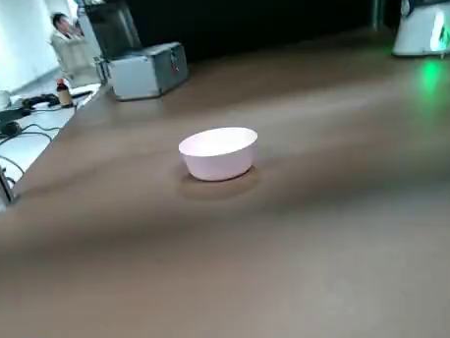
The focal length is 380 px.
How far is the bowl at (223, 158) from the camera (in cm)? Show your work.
Real size: about 10.3 cm
Opposite edges: (181, 154), (252, 154)
Apparent size = 252 - 181 = 71 px
Distance = focal length * real size / apparent size = 380 * 10.3 / 71 = 55.1 cm
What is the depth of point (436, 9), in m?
0.92
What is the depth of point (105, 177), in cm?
67.1
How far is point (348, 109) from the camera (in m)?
0.73
